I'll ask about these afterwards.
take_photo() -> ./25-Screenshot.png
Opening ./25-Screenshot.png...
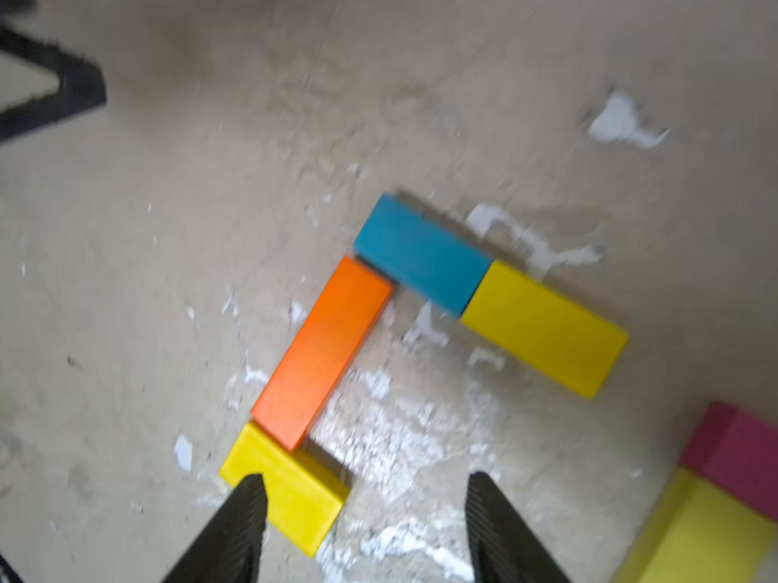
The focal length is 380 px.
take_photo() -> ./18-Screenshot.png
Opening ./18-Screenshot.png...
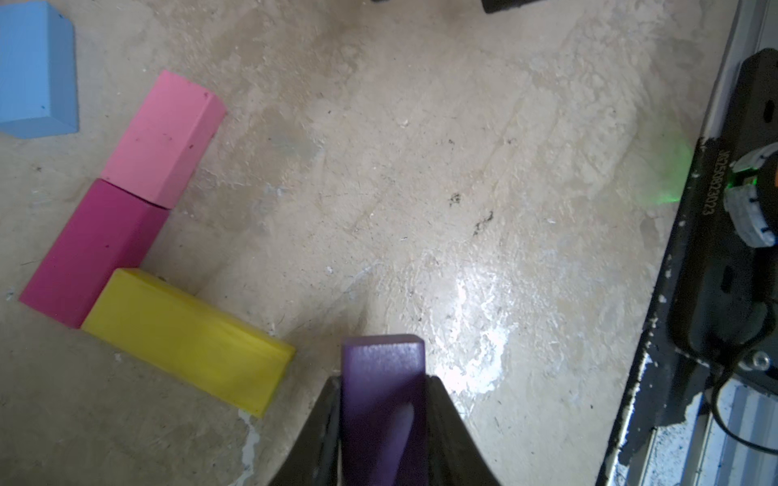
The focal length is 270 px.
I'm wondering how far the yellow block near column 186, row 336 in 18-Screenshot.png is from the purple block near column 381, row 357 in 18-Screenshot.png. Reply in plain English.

96 millimeters

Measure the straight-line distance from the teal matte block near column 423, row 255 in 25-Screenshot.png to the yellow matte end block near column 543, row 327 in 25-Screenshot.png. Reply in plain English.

Just about 59 millimeters.

